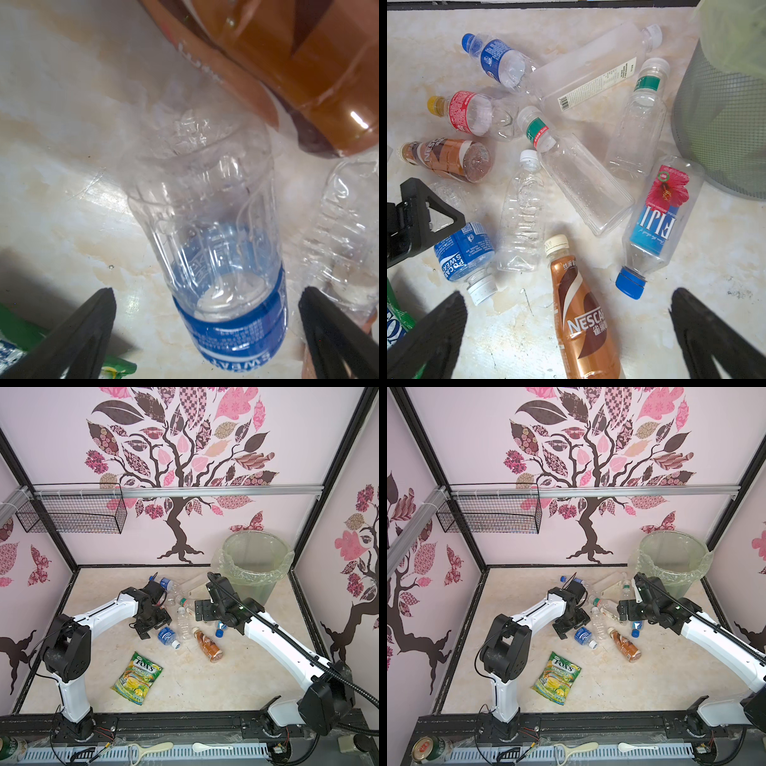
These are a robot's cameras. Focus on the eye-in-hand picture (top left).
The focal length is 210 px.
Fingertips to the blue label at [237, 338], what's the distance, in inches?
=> 0.9 inches.
